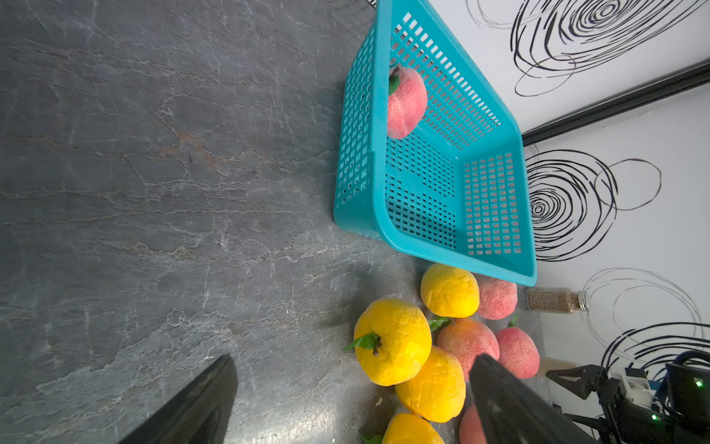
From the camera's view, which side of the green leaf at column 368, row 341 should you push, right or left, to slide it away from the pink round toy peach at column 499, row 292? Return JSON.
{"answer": "right"}
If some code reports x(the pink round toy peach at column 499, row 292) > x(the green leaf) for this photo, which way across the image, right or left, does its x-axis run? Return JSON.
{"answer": "right"}
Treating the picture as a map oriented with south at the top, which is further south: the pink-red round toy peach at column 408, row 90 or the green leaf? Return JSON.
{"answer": "the pink-red round toy peach"}
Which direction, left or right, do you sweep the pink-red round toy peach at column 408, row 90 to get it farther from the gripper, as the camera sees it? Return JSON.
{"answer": "right"}
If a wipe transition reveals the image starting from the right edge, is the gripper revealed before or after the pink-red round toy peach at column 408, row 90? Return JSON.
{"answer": "after"}
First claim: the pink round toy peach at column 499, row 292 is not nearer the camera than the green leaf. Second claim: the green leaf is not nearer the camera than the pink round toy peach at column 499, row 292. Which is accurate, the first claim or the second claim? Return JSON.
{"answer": "the first claim"}
